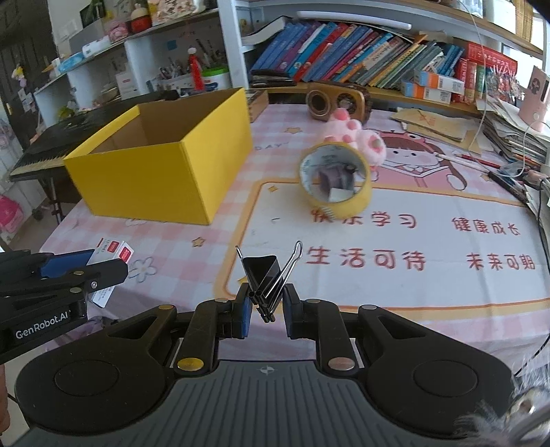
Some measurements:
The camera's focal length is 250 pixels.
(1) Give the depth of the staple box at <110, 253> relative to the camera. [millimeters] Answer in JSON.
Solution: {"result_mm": 171}
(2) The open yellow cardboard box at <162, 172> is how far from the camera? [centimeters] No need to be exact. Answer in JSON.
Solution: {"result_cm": 27}
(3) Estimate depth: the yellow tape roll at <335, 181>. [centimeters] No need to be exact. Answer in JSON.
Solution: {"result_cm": 31}
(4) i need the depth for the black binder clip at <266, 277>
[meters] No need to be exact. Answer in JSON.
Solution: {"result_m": 0.13}
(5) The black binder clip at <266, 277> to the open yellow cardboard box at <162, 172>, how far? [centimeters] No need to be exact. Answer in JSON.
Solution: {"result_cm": 21}
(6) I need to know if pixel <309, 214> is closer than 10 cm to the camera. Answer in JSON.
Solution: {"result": false}
